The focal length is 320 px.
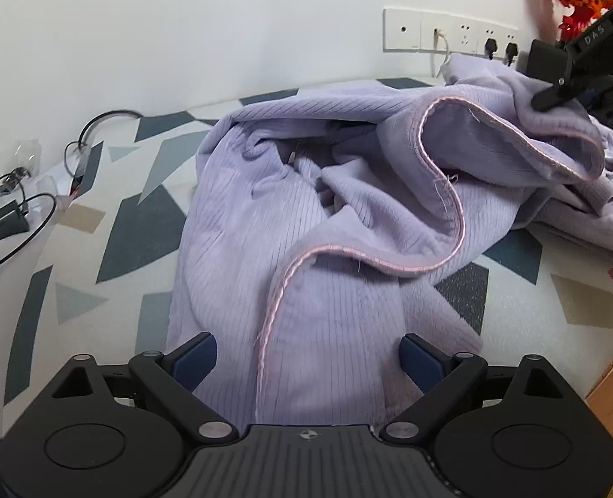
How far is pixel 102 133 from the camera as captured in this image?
1.464 ft

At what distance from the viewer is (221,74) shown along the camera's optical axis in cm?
48.1

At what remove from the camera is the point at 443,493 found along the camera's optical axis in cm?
4.1

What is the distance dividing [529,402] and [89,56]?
620 millimetres

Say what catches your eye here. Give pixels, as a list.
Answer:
- lilac ribbed garment [306, 217]
- small adapter [6, 221]
- patterned table [134, 234]

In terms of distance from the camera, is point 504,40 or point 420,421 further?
point 504,40

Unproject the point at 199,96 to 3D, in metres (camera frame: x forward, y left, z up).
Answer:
(0.495, 0.185, 0.267)

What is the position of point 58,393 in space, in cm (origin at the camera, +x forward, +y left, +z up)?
(6.5, 7.2, -4.1)

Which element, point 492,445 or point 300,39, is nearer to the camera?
point 492,445

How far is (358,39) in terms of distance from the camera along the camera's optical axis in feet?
1.651

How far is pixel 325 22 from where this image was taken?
1.523 ft

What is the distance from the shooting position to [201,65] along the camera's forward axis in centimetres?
45.8

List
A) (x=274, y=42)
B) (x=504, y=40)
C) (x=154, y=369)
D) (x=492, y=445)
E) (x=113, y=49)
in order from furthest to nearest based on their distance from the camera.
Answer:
1. (x=504, y=40)
2. (x=274, y=42)
3. (x=113, y=49)
4. (x=154, y=369)
5. (x=492, y=445)

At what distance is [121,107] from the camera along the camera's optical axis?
451 mm

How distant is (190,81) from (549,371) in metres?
0.579

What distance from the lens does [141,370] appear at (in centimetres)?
7.9

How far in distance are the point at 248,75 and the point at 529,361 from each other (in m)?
0.564

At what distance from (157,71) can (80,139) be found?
180mm
